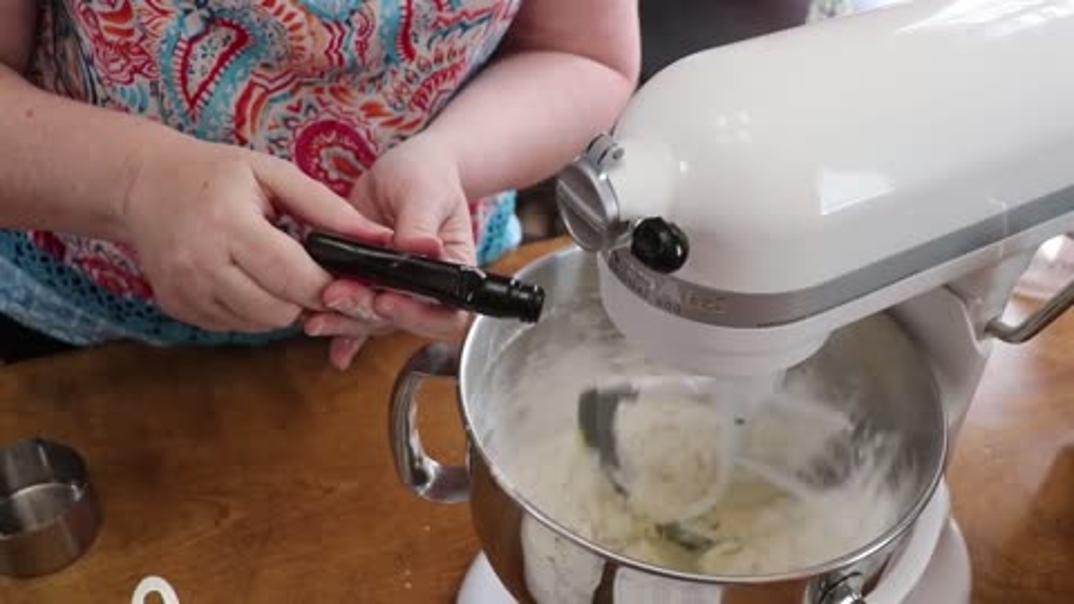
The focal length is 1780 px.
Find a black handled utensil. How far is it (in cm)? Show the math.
Pixel: (428, 278)
Opposite edges: (305, 244), (542, 307)
Span in pixels = √((542 - 305)² + (307 - 244)²) = 245 px
True span ≈ 11.9 cm
Distance from the camera = focal length · true span / span in pixels = 1780 · 11.9 / 245 = 86.5 cm
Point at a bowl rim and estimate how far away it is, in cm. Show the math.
Pixel: (699, 576)
Opposite edges: (462, 414), (900, 535)
Span in pixels = √((900 - 462)² + (535 - 414)²) = 454 px
True span ≈ 20.6 cm
Distance from the camera = focal length · true span / span in pixels = 1780 · 20.6 / 454 = 80.8 cm
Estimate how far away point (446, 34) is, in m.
1.095
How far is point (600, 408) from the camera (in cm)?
103.3
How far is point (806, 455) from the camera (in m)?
1.017
